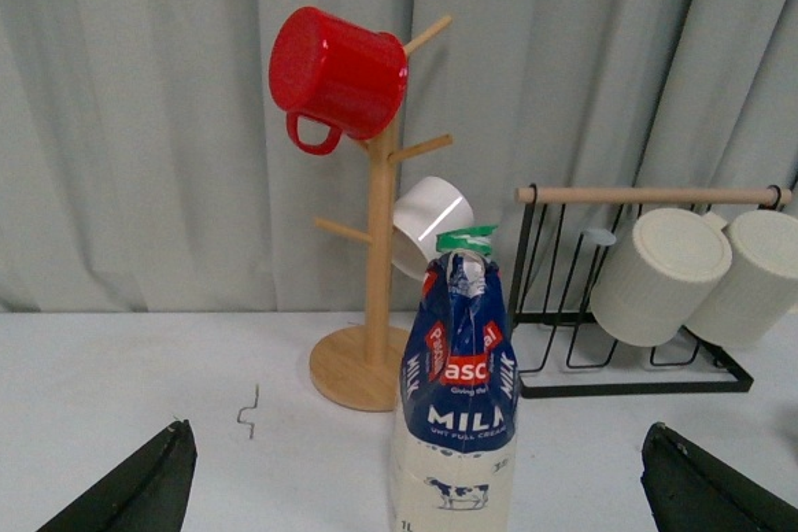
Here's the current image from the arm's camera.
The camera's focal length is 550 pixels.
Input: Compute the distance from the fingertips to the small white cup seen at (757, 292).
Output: About 44.3 centimeters
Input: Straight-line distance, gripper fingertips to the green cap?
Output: About 20.3 centimeters
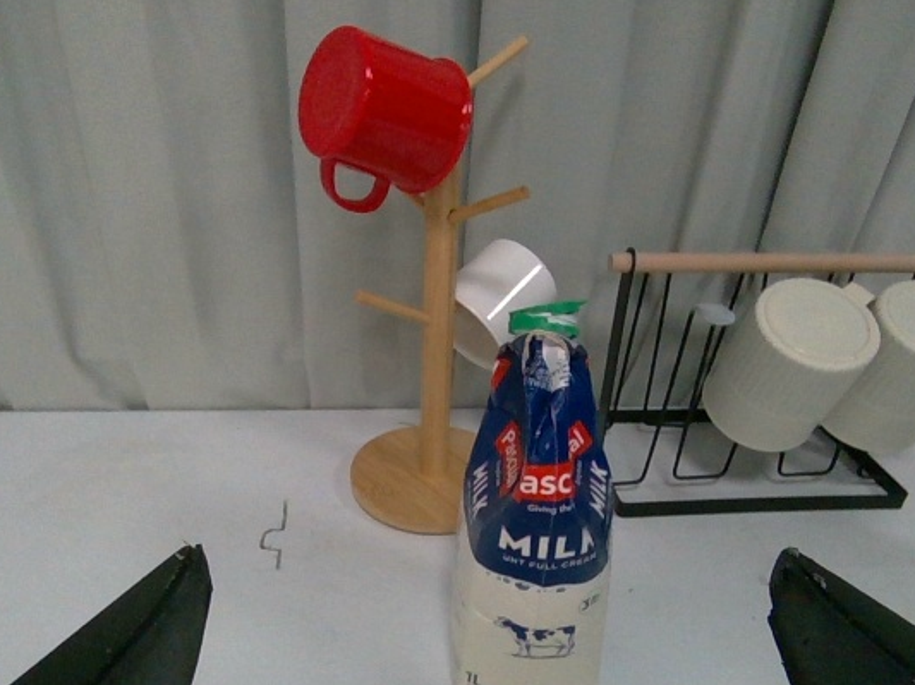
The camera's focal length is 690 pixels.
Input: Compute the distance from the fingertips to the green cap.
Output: About 20.3 centimeters
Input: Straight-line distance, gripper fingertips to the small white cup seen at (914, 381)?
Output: About 44.0 centimeters
